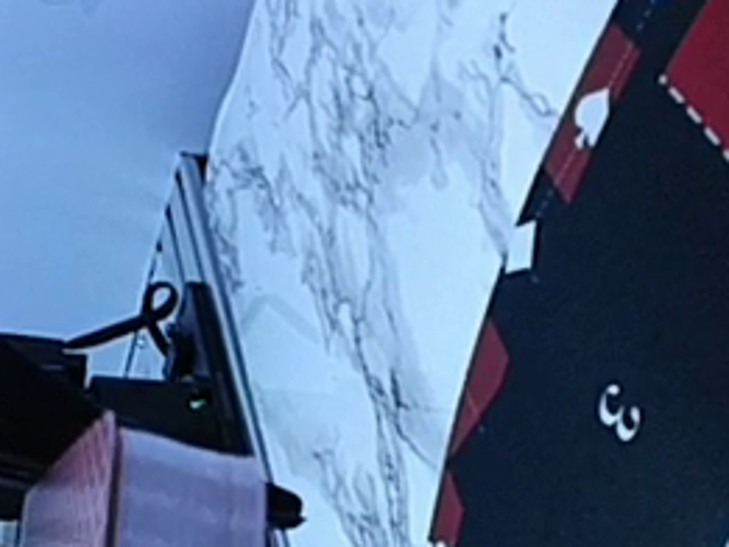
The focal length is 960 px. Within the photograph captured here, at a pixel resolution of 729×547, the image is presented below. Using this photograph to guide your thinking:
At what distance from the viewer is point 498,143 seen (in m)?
0.273

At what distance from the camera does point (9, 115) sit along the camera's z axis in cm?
58.6

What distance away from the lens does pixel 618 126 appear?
21.9 cm

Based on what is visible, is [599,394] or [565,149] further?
[565,149]

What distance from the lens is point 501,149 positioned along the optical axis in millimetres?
271

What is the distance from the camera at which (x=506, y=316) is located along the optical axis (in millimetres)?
255

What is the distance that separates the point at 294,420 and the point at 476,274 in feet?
0.474

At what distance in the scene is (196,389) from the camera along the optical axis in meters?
0.475

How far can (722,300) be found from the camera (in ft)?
0.603

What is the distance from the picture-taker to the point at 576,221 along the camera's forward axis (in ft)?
0.758

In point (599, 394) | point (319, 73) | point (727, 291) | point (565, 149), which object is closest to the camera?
point (727, 291)

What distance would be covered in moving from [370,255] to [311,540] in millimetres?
113

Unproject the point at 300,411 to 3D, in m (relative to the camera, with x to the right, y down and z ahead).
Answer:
(-0.026, 0.056, 0.390)

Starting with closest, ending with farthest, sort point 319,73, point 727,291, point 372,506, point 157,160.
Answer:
point 727,291
point 372,506
point 319,73
point 157,160

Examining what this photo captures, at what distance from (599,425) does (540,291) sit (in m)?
0.042

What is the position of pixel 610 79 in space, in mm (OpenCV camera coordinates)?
(59, -46, 223)

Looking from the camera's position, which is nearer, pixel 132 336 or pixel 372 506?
pixel 372 506

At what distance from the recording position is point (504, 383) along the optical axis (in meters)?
0.251

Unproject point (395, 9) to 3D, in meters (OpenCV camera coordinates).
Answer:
(0.012, -0.096, 0.344)

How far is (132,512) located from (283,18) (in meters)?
0.416

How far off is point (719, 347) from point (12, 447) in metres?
0.133

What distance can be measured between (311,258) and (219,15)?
0.797 ft

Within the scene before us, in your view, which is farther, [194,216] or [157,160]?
[157,160]
